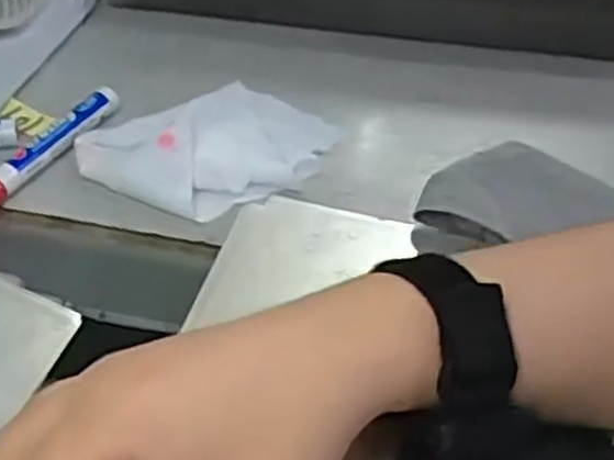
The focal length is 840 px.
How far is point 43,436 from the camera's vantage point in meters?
0.268

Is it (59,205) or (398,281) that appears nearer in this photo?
(398,281)

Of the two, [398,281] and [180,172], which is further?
[180,172]

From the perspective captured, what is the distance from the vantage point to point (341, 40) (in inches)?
23.07

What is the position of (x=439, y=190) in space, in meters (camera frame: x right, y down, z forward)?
(0.063, -0.019, 0.412)

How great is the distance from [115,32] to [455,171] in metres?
0.281

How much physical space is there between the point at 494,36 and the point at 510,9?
23 millimetres

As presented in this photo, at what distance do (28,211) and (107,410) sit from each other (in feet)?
0.740

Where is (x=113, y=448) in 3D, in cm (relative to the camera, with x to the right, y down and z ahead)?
(-5.9, 6.7, 25.3)

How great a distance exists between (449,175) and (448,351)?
0.519 feet

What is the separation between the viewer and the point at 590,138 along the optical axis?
1.651 ft

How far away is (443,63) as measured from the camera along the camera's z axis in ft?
1.843

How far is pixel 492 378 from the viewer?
28.4 centimetres

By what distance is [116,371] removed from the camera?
270mm

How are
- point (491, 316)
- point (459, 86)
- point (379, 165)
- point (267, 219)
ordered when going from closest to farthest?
point (491, 316), point (267, 219), point (379, 165), point (459, 86)

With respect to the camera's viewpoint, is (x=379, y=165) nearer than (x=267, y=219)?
No

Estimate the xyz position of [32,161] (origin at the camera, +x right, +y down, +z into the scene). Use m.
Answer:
(-0.153, -0.038, 0.457)

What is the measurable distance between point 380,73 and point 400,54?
2.2 cm

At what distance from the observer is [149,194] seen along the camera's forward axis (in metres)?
0.451

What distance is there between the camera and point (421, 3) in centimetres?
55.8

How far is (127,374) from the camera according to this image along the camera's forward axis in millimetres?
268

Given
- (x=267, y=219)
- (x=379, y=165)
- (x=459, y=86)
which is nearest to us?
(x=267, y=219)

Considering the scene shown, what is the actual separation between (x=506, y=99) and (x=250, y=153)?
17.0cm
